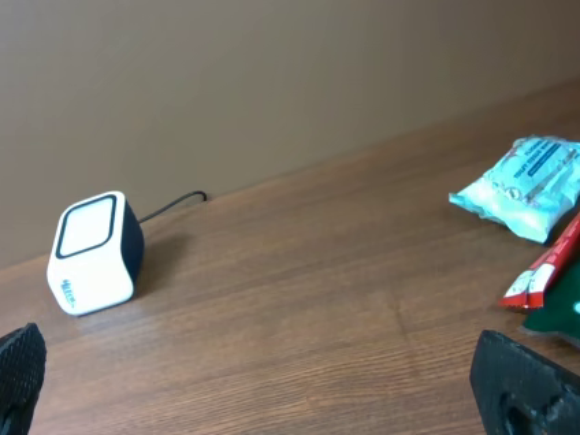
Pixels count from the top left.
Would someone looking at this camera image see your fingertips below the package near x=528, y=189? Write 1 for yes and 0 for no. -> 1.
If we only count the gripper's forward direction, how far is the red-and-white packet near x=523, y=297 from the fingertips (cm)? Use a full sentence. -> The axial distance from the jaws to the red-and-white packet near x=523, y=297 is 16.5 centimetres.
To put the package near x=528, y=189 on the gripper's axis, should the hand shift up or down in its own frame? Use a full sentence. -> For pointing at the package near x=528, y=189, the required vertical shift in the gripper's frame is down.
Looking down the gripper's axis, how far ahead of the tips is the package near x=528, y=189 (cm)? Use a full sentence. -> The fingertips would draw level with the package near x=528, y=189 after a forward move of 26.6 centimetres.
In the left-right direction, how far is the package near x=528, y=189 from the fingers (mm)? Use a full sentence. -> The sideways correction needed to align the end effector with the package near x=528, y=189 is 225 millimetres right.
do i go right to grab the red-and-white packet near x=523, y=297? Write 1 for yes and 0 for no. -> 1
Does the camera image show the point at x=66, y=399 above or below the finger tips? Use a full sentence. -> The point at x=66, y=399 appears below the finger tips in the camera image.
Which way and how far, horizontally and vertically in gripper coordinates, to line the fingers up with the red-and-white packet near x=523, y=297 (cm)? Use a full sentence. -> Aligning the claw with the red-and-white packet near x=523, y=297 in the gripper frame takes 17.4 centimetres right and 11.6 centimetres down.
